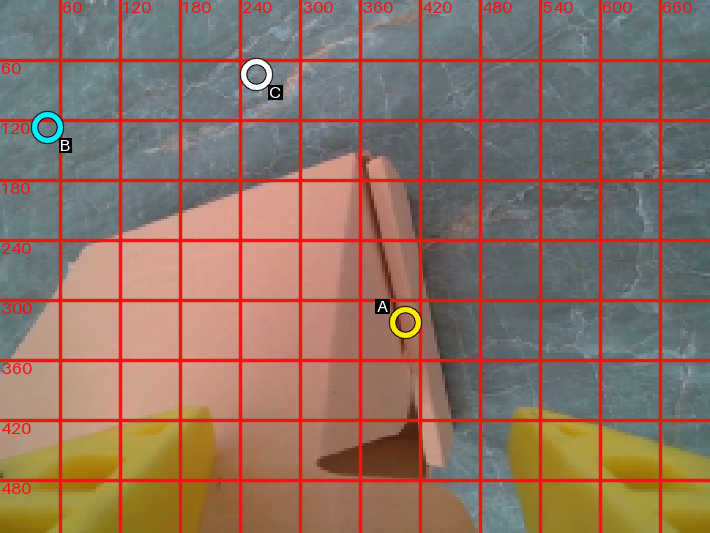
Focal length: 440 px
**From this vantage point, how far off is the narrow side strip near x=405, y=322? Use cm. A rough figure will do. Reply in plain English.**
Looks like 14 cm.

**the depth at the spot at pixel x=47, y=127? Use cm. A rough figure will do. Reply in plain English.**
Close to 28 cm.

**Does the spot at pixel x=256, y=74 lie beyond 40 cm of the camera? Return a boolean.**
False

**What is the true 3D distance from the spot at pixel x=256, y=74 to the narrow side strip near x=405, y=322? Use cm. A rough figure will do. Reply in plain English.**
I'd say 16 cm.

